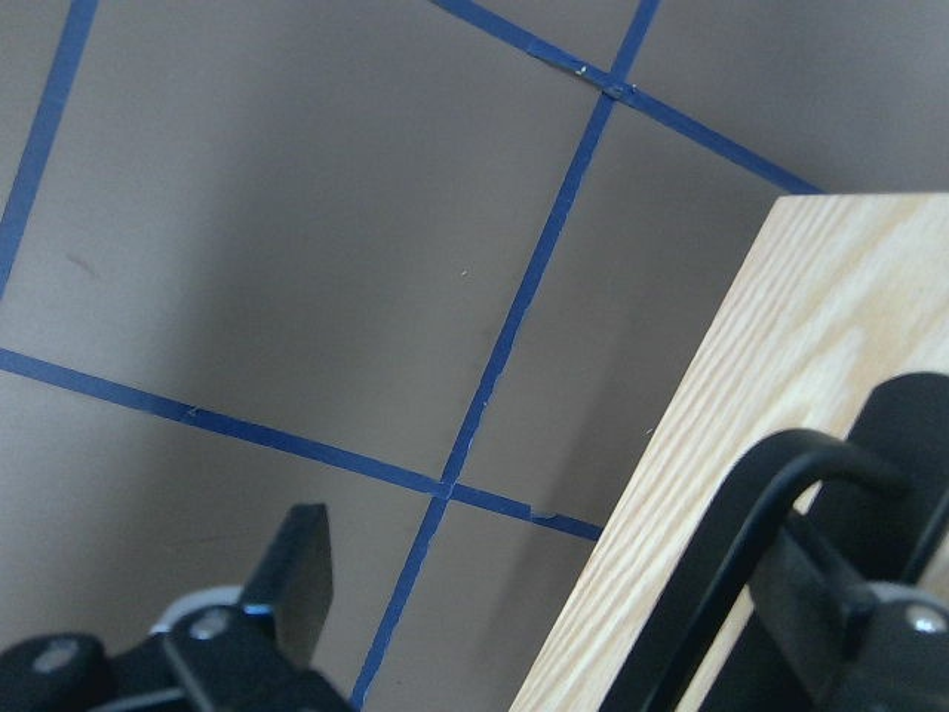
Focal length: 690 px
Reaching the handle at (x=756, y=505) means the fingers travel 0.042m right, 0.014m up and 0.020m back.
